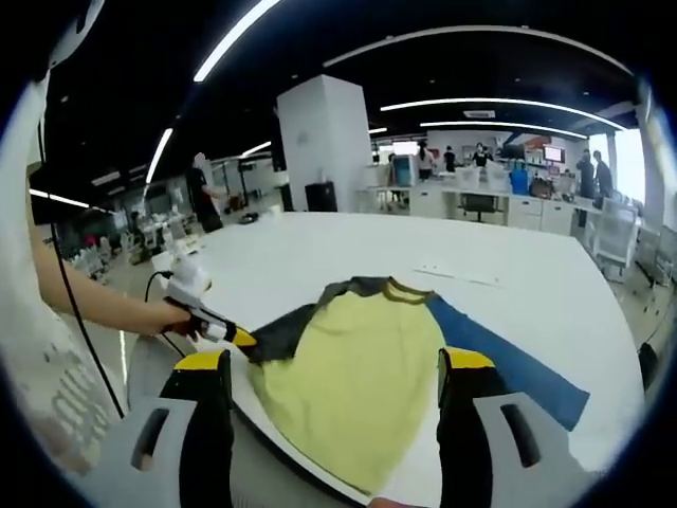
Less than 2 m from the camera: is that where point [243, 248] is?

Yes

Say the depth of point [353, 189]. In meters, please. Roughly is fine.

Approx. 3.26 m

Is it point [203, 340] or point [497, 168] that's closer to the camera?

Point [203, 340]

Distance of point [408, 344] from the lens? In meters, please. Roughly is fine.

Approx. 0.37 m

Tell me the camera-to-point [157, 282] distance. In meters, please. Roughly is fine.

Approx. 0.83 m

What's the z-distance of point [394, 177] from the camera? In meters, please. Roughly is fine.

Approx. 2.59 m

